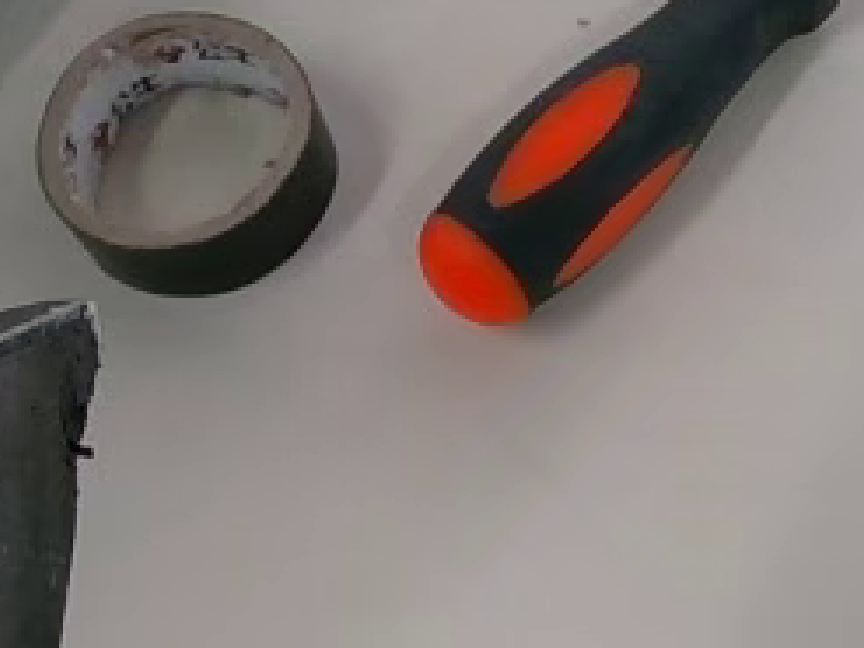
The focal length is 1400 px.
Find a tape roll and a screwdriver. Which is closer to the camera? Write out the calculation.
Tape roll: at (183, 50), depth ~ 25.7 cm
Screwdriver: at (596, 148), depth ~ 22.0 cm
Comparison: 22.0 < 25.7
Closer to the camera: screwdriver
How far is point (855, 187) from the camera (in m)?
0.24
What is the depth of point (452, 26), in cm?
27.0
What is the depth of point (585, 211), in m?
0.22
